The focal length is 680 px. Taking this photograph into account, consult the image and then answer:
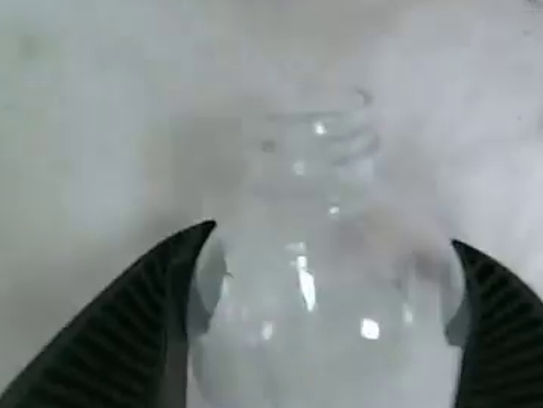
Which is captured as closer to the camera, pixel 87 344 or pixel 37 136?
pixel 87 344

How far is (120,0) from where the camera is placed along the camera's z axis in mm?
123

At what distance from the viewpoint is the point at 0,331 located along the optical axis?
0.479ft

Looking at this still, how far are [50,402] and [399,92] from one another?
73mm

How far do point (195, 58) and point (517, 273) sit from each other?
0.229 ft

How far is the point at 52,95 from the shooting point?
0.427 ft

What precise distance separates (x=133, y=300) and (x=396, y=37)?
6.2 centimetres

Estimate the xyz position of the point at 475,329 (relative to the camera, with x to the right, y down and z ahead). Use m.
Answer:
(0.031, 0.019, 0.104)

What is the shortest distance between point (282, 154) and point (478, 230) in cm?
3.8

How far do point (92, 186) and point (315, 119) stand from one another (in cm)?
4.5

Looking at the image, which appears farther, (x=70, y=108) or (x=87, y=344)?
(x=70, y=108)

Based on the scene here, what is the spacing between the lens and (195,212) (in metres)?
0.131

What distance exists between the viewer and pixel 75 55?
127 millimetres

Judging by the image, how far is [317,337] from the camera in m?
0.134

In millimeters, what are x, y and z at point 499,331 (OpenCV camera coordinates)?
(35, 19, 104)

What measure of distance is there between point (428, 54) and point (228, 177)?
4.2 cm

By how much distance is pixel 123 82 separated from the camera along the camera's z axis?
0.416 ft

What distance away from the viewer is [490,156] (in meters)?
0.118

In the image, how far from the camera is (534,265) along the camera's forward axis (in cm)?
12.2

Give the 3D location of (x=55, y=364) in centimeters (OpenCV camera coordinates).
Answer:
(-3.0, 2.2, 9.8)
